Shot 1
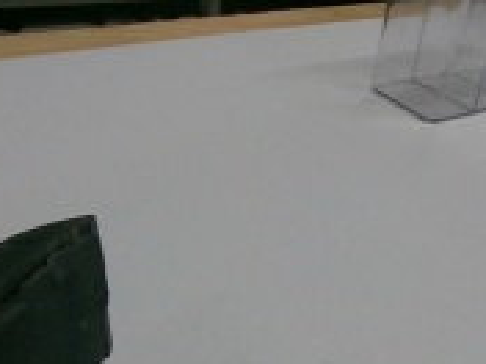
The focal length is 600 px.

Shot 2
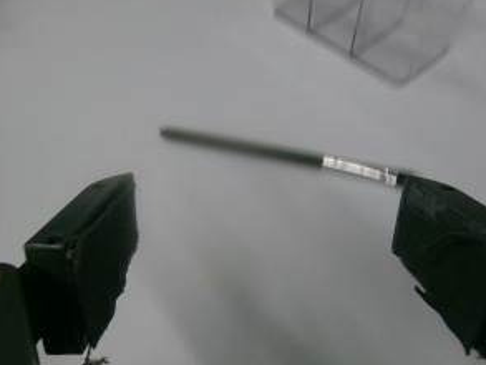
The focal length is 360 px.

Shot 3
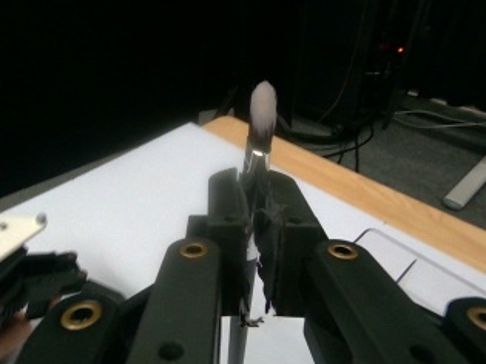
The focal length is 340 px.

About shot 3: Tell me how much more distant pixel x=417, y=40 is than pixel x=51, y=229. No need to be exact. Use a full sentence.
Subtracting the depth of pixel x=51, y=229 from that of pixel x=417, y=40 gives 954 mm.

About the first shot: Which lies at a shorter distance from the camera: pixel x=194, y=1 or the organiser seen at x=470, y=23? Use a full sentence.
When pixel x=194, y=1 and the organiser seen at x=470, y=23 are compared by distance to the camera, the closer is the organiser seen at x=470, y=23.

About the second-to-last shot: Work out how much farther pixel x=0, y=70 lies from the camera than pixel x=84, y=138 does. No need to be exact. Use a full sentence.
Measured from the camera, pixel x=0, y=70 sits behind pixel x=84, y=138 by 45 mm.

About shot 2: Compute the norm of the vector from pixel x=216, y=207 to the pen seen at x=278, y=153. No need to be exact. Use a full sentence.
Pixel x=216, y=207 and the pen seen at x=278, y=153 sit about 51 mm from each other.

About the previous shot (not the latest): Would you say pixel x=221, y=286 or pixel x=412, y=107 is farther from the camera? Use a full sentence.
Between pixel x=221, y=286 and pixel x=412, y=107, the one lying at greater depth is pixel x=412, y=107.

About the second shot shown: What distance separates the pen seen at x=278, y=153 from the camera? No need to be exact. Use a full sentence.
The estimated depth of the pen seen at x=278, y=153 from the camera is 217 mm.

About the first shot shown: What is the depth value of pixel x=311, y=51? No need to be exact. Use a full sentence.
The distance from the camera to pixel x=311, y=51 is 463 mm.

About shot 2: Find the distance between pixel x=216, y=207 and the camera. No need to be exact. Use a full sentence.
Pixel x=216, y=207 is at a depth of 199 mm.

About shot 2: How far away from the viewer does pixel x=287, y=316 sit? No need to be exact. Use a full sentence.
The camera's distance to pixel x=287, y=316 comes out to 166 mm.

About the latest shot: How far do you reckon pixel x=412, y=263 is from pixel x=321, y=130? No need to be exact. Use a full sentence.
The distance of pixel x=412, y=263 from pixel x=321, y=130 is about 1609 mm.

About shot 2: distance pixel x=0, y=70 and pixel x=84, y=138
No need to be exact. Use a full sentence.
A string stretched from pixel x=0, y=70 to pixel x=84, y=138 would measure 116 mm.

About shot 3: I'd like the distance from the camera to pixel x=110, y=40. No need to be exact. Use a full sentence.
The distance from the camera to pixel x=110, y=40 is 1063 mm.

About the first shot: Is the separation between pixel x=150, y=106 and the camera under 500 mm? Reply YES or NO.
YES

